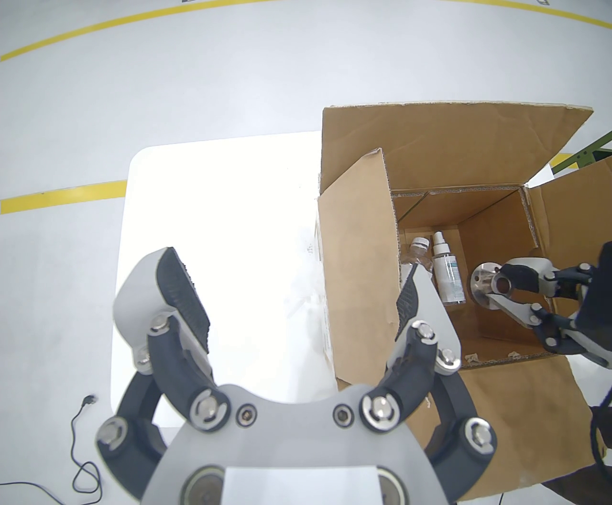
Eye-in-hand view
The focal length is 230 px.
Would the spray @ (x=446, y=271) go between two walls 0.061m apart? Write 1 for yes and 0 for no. 1
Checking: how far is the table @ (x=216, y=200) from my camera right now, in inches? Roughly 19.2in.
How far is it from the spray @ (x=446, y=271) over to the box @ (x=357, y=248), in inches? Roughly 11.0in.
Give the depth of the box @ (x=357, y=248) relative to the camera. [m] Roughly 0.232m.
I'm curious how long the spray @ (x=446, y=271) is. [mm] Roughly 135mm.
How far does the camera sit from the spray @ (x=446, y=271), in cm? Roughly 41.0cm.
